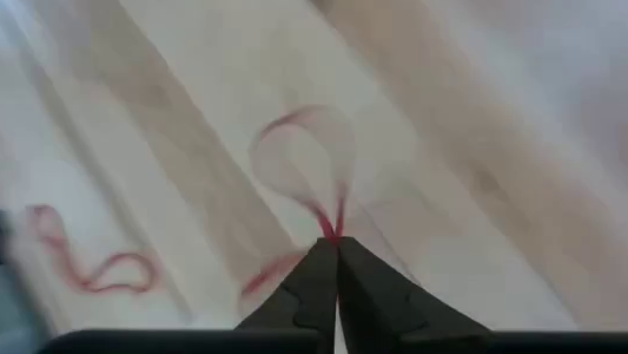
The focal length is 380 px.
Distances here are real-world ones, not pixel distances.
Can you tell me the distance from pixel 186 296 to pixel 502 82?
207 millimetres

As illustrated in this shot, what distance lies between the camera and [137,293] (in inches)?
9.64

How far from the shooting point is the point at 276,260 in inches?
8.08

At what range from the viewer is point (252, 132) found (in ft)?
0.67

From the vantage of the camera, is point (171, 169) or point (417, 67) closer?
point (417, 67)

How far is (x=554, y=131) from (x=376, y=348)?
145 mm

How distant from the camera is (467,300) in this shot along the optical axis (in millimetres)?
184

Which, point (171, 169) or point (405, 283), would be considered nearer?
point (405, 283)

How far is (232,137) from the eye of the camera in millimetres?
210

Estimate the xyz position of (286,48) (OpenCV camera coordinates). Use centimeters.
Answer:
(-1.4, -6.5, 19.4)

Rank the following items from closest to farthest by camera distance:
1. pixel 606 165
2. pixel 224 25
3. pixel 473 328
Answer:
1. pixel 473 328
2. pixel 606 165
3. pixel 224 25

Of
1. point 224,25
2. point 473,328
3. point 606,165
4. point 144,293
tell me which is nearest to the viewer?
point 473,328

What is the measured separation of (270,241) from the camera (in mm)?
206

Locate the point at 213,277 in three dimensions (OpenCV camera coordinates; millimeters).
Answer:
(-59, 59, 221)

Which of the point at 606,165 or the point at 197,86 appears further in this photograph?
the point at 197,86

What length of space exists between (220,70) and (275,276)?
117 mm

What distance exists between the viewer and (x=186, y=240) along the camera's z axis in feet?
0.74

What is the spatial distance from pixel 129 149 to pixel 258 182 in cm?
9.6

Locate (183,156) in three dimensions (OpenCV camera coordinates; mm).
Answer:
(-77, -12, 223)

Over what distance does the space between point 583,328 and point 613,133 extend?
0.282 feet

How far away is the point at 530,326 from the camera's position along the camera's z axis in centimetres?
17.6

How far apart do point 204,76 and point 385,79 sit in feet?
0.33

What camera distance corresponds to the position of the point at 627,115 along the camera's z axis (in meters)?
0.16
